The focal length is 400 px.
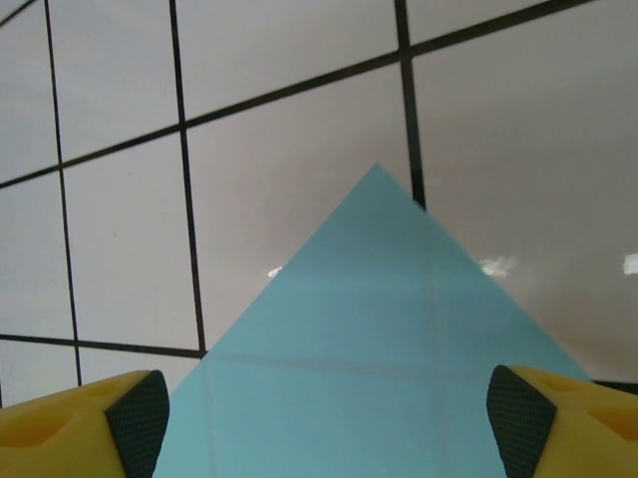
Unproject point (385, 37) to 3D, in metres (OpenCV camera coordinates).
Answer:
(0.021, -0.065, 0.124)

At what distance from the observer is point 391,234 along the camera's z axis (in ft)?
0.41

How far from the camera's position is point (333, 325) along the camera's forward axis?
13.8 centimetres

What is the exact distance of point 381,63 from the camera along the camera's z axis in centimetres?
12.5

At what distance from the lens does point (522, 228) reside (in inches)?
4.24

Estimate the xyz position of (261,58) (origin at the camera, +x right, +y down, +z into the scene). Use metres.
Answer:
(-0.022, -0.070, 0.148)

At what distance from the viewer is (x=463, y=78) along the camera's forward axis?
113 mm

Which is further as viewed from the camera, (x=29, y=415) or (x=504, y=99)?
(x=504, y=99)

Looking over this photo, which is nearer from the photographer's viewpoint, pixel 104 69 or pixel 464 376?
pixel 464 376

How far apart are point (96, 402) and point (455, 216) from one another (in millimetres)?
100

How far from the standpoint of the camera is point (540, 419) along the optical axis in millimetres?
72

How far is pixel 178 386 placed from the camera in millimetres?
179

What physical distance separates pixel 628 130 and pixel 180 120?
158 millimetres

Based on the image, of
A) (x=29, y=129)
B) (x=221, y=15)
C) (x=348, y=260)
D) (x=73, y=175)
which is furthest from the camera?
(x=29, y=129)

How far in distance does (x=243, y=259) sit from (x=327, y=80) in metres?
0.07

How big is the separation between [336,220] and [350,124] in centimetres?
3.2

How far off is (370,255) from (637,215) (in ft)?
0.23

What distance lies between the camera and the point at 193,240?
17.0 centimetres

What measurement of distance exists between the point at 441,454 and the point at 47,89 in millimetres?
268

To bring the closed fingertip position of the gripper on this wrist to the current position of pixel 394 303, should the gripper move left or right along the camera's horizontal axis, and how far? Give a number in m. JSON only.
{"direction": "right", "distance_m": 0.022}

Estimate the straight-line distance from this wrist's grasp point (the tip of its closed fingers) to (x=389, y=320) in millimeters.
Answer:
42

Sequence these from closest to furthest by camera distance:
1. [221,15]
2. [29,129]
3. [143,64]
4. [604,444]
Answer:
1. [604,444]
2. [221,15]
3. [143,64]
4. [29,129]

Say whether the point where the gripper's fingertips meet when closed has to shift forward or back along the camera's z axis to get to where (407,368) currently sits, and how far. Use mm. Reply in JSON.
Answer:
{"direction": "forward", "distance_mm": 32}

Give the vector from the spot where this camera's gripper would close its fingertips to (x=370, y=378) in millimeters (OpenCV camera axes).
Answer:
(15, 11, 39)

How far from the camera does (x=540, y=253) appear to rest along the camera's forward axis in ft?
0.35

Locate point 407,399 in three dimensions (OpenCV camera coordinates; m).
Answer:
(0.028, 0.050, 0.126)

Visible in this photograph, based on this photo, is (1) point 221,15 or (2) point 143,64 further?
(2) point 143,64
